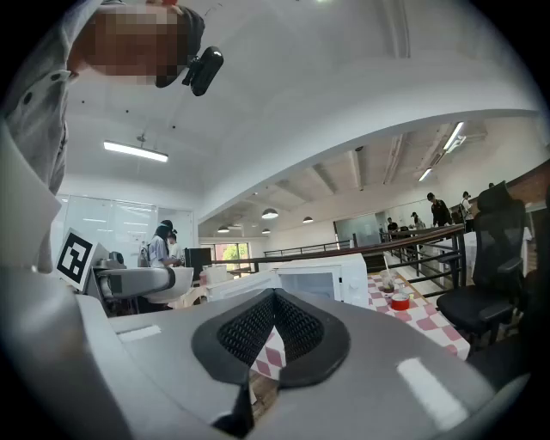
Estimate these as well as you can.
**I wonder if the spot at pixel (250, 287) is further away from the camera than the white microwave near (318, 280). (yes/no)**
no

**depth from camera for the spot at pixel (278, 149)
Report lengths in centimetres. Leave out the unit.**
184.6

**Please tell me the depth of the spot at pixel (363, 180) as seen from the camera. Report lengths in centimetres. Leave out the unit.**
503.0

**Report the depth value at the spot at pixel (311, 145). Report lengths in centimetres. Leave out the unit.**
151.1

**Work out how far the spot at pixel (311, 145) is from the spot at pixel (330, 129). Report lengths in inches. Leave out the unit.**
12.8

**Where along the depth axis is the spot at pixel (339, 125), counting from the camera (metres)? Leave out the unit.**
1.300

